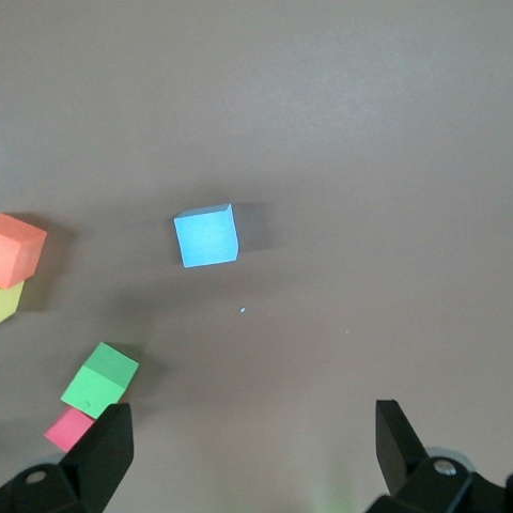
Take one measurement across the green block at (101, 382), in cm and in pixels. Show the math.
True span ≈ 6.1 cm
Edges: (80, 369), (122, 396)
Span in the image = √((122 − 80)² + (396 − 369)²) = 50 px
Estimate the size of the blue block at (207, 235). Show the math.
True span ≈ 6.5 cm
Edges: (178, 241), (235, 231)
Span in the image = √((235 − 178)² + (241 − 231)²) = 58 px
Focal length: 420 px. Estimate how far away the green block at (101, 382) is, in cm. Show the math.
Depth = focal length × true span ÷ span in the image = 420 × 6.1 ÷ 50 = 51.2 cm
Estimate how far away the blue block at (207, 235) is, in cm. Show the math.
Depth = focal length × true span ÷ span in the image = 420 × 6.5 ÷ 58 = 47.1 cm
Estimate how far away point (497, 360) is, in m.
0.592
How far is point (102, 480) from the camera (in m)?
0.124
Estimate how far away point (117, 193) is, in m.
0.508
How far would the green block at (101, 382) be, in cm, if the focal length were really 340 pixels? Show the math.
Depth = focal length × true span ÷ span in the image = 340 × 6.1 ÷ 50 = 41.5 cm
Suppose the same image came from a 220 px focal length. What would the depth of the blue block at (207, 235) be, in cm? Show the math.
Depth = focal length × true span ÷ span in the image = 220 × 6.5 ÷ 58 = 24.7 cm
